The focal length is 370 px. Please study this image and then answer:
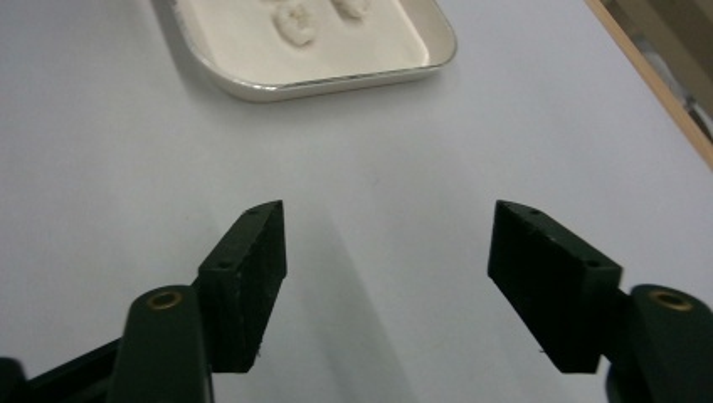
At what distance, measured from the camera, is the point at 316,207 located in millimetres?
158

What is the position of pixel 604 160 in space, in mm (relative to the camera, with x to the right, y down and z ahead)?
(174, -29, 254)

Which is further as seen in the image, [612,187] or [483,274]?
[612,187]

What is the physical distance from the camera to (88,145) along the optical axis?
134 mm

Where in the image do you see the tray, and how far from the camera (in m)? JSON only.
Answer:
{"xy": [438, 51], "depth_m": 0.220}

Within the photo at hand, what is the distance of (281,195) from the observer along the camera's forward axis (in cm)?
15.4

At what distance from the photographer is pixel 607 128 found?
273 millimetres

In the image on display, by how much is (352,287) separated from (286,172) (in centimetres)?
5.7

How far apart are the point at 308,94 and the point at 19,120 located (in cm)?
10.9

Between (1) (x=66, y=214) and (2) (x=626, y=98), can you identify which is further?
(2) (x=626, y=98)

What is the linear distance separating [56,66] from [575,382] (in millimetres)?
262

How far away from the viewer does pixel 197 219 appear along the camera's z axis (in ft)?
0.451

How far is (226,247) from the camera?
0.243 ft

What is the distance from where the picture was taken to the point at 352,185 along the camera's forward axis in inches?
6.67

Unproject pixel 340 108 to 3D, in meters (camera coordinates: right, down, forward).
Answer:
(-0.008, -0.047, 0.186)

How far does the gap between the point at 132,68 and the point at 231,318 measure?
0.449ft

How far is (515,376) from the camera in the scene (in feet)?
0.523

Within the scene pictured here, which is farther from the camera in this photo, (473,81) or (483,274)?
(473,81)
